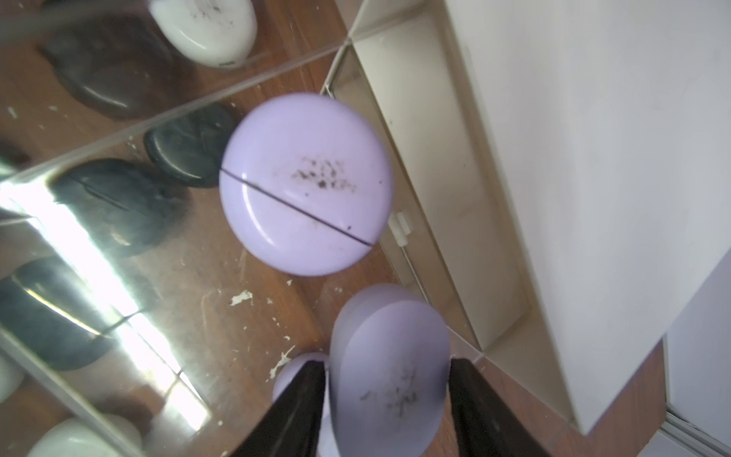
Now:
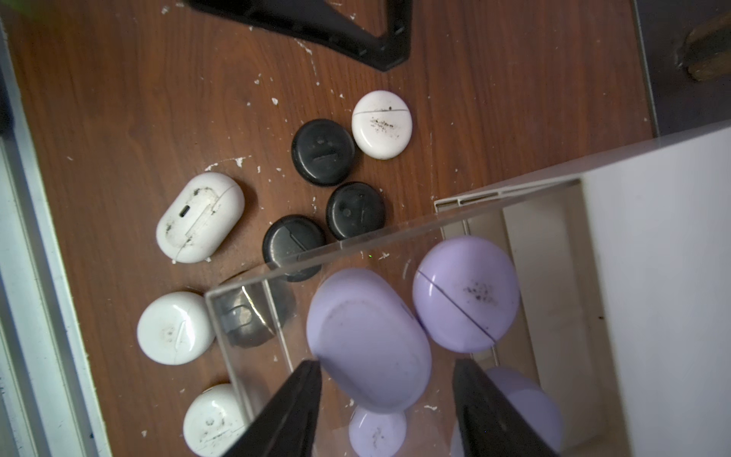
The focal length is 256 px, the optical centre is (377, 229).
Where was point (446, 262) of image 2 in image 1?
[256, 141]
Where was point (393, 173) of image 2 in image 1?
[245, 77]
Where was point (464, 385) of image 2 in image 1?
on the gripper
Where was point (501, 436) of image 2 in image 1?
on the gripper
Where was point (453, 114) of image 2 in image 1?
out of view
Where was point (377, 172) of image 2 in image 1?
[220, 79]
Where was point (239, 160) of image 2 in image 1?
out of view
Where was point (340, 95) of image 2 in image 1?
out of view
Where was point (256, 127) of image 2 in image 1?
out of view
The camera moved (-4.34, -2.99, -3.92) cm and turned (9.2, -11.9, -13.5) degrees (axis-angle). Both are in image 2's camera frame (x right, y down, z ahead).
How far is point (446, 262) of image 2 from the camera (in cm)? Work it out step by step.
In image 1: (256, 141)
Lens distortion: small
Without the rotation = (256, 141) rotated by (-9.2, 11.9, 13.5) degrees = (336, 172)
Shift in x = 336 - 446 = -110 px
Pixels from centre = 336 - 377 = -41 px
Depth = (focal length * move right - pixels from centre * move ahead) / shift = (256 * (-4.34) - (-41) * (-3.92)) / (-110) = (-1111.04 - 160.72) / (-110) = -1271.76 / (-110) = 11.6 cm
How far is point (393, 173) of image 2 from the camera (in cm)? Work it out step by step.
In image 1: (245, 77)
Lens distortion: small, but non-square pixels can throw off triangulation
Depth ~ 23.4 cm
